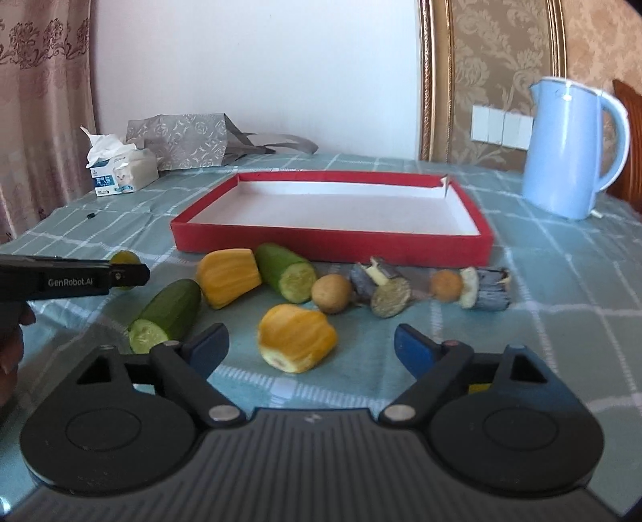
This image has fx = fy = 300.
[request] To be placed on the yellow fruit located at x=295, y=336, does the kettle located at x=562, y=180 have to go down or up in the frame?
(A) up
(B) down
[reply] (B) down
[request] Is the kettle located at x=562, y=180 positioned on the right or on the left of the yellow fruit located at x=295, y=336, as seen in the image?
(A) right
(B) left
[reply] (A) right
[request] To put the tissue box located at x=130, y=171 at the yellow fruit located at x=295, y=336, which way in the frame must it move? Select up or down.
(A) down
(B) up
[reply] (A) down
